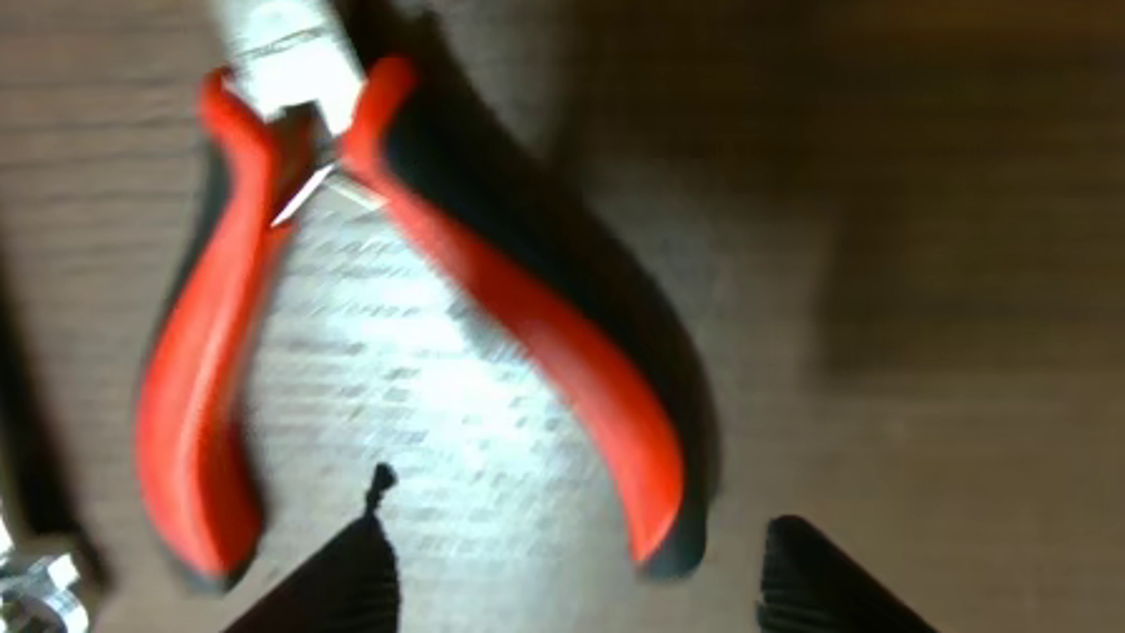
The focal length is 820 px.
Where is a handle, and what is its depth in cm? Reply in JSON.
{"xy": [468, 217], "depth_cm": 9.3}
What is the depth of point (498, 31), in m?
0.10
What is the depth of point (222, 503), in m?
0.12
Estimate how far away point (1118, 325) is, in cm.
10.4
